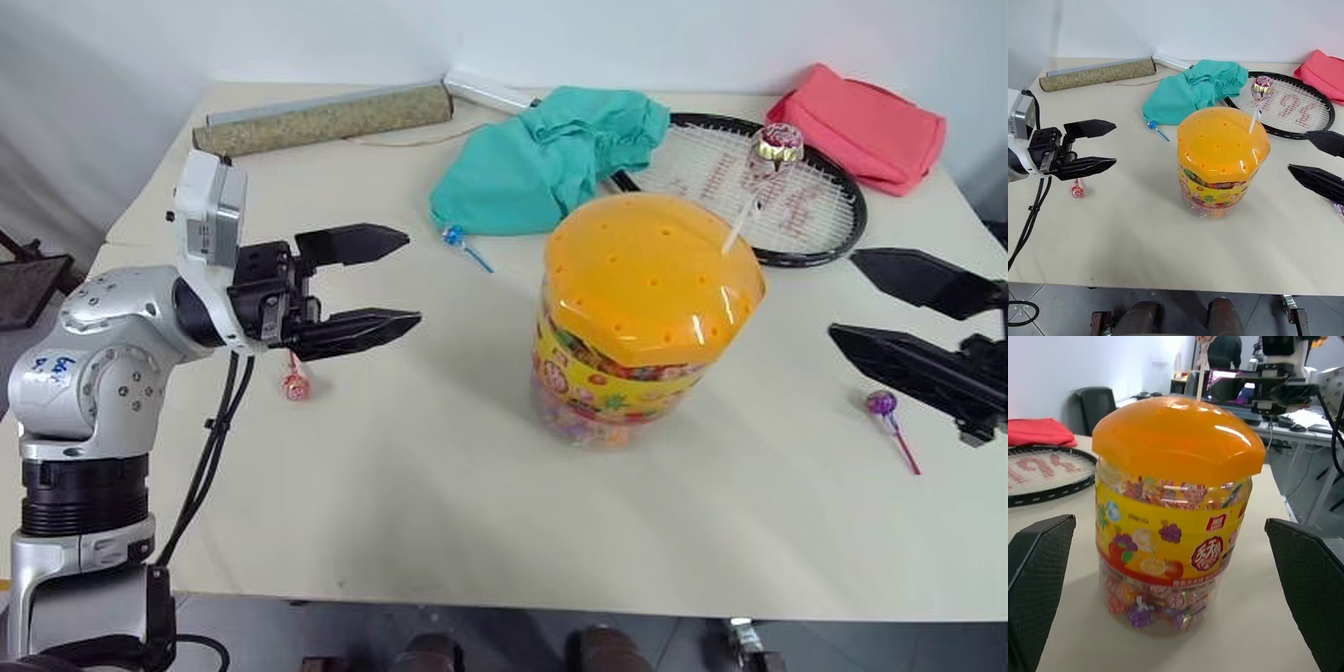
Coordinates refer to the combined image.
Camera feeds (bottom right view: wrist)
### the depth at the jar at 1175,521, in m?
0.184 metres

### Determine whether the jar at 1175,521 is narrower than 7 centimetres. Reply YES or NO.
NO

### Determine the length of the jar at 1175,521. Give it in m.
0.190 metres

